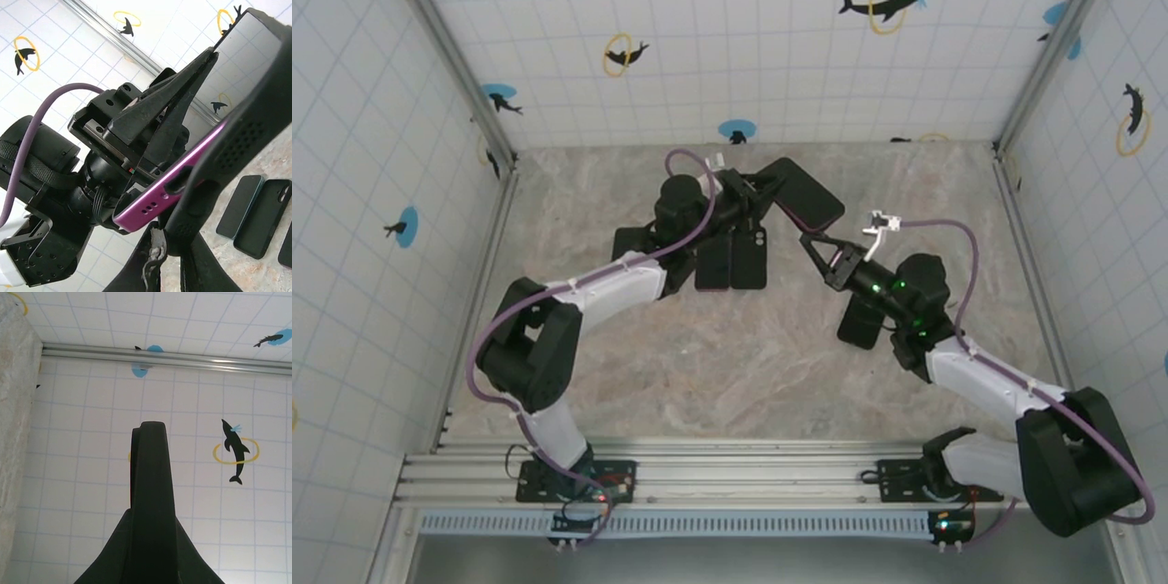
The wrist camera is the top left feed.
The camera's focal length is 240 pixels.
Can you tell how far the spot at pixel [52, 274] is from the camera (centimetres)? 24.0 cm
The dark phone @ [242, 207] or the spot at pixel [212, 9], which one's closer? The dark phone @ [242, 207]
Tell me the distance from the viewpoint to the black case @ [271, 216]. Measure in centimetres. 39.3 cm
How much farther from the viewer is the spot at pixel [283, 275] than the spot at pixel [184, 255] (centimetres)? 24.0 cm
